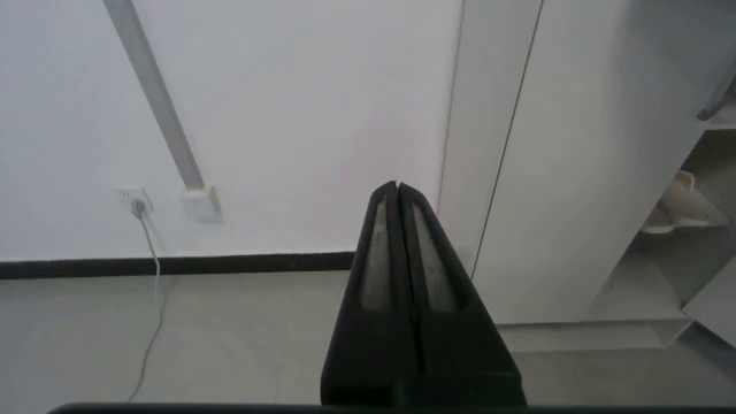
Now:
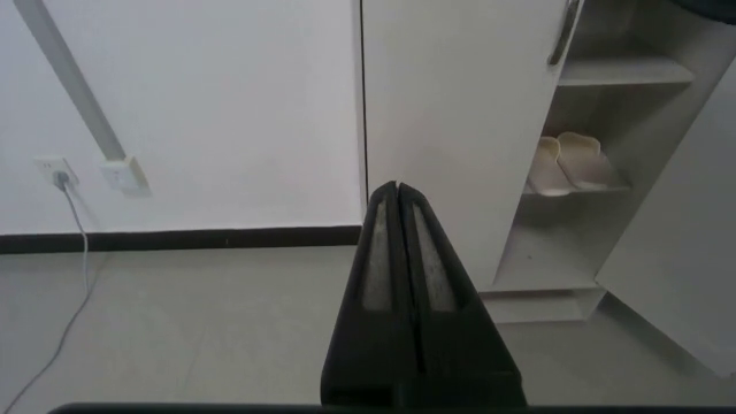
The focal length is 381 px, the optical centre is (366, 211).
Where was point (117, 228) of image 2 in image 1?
[187, 252]
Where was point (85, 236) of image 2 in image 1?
[157, 260]
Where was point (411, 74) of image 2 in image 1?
[564, 134]
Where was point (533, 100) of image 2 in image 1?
[675, 155]
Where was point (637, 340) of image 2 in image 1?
[721, 370]
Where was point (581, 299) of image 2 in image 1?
[662, 329]
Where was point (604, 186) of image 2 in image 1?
[705, 222]
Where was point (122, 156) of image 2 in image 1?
[200, 186]
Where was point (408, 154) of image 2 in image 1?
[539, 205]
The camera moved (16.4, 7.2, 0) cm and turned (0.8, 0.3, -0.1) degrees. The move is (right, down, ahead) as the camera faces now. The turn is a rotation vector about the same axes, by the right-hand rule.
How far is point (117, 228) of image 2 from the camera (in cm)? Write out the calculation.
In image 1: (187, 252)
Lens distortion: small
Without the rotation = (187, 252) rotated by (-0.8, -0.3, 0.1) degrees = (184, 257)
Shift in x = 184 − 117 = 67 px
Pixels from centre = 184 − 366 = -182 px
Depth = (focal length × move right − pixels from centre × move ahead) ÷ shift = (381 × 16.4 − (-182) × 0) ÷ 67 = (6248.4 − 0) ÷ 67 = 6248.4 ÷ 67 = 93.3 cm
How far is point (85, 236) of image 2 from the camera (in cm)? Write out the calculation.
In image 1: (157, 260)
Lens distortion: small
Without the rotation = (157, 260) rotated by (-0.8, -0.3, 0.1) degrees = (154, 265)
Shift in x = 154 − 85 = 69 px
Pixels from centre = 154 − 366 = -212 px
Depth = (focal length × move right − pixels from centre × move ahead) ÷ shift = (381 × 16.4 − (-212) × 0) ÷ 69 = (6248.4 − 0) ÷ 69 = 6248.4 ÷ 69 = 90.6 cm
